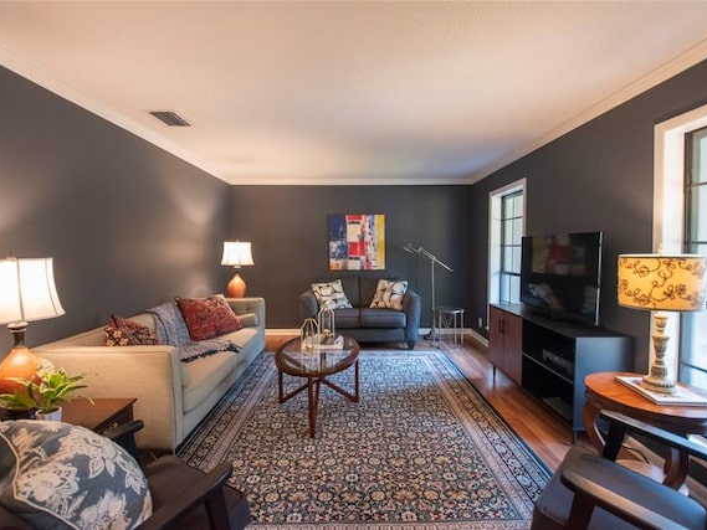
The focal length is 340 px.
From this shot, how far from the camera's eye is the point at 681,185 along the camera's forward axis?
2.02 meters

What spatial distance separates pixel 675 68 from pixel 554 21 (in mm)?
921

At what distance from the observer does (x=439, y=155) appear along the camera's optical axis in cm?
388

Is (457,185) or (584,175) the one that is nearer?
(584,175)

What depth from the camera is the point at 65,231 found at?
225cm

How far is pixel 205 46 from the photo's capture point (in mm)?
1806

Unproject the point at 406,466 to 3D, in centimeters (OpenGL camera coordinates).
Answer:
(32, -121, -205)

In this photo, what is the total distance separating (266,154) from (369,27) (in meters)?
2.41

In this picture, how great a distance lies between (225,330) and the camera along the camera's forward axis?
11.4ft

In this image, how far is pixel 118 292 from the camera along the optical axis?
9.07 feet

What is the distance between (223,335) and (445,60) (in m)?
3.03

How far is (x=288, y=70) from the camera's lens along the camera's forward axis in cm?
203

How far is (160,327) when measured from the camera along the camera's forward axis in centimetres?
289

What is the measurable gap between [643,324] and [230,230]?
191 inches

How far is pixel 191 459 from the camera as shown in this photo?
2113 millimetres

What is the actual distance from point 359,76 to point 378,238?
3.20 m

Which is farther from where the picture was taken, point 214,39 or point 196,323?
point 196,323

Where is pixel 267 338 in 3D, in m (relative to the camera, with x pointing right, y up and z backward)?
(-1.27, -1.08, -5.04)

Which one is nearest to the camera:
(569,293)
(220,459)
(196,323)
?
(220,459)

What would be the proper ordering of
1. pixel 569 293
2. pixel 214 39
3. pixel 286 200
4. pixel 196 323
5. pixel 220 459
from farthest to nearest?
pixel 286 200, pixel 196 323, pixel 569 293, pixel 220 459, pixel 214 39

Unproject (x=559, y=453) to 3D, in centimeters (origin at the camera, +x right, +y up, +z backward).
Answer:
(131, -120, -217)

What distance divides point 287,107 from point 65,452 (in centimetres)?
236
